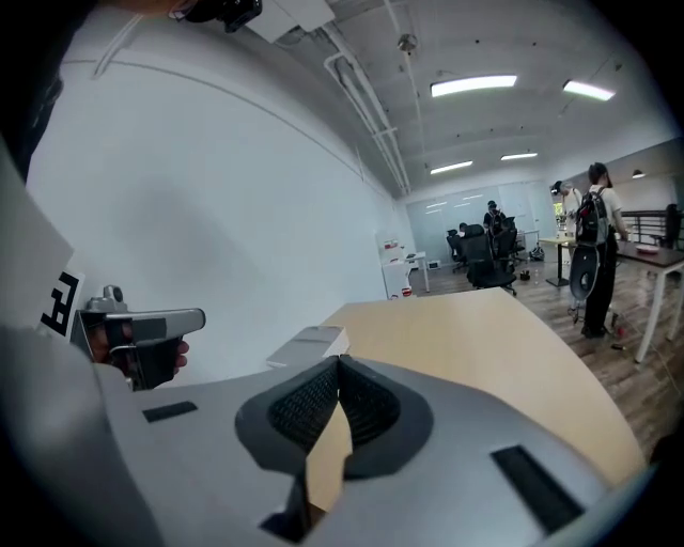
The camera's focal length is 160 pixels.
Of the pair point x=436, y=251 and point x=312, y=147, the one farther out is point x=436, y=251.
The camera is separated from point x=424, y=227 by 4.142 m.
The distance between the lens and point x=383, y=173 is 3.683 m.
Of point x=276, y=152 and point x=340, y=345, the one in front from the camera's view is point x=340, y=345.
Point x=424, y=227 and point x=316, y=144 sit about 3.940 m from each other.
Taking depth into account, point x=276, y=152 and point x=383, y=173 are 3.778 m apart.
